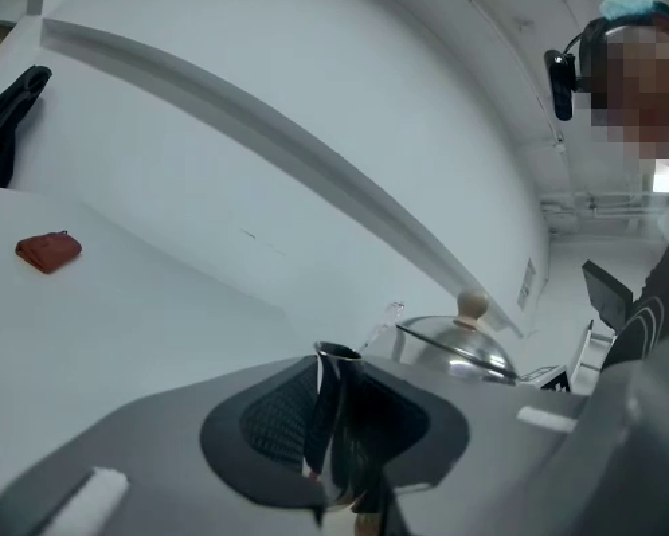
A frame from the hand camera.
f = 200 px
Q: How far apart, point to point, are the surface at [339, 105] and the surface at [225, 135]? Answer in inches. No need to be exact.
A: Close to 21 inches.
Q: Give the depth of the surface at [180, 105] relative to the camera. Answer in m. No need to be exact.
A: 0.65 meters.
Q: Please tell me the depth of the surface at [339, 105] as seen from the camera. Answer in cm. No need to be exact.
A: Around 78 centimeters.
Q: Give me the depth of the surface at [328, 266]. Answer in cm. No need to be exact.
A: That's 103 centimeters.
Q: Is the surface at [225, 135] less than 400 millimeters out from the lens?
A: Nope.
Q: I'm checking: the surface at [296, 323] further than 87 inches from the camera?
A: Nope.
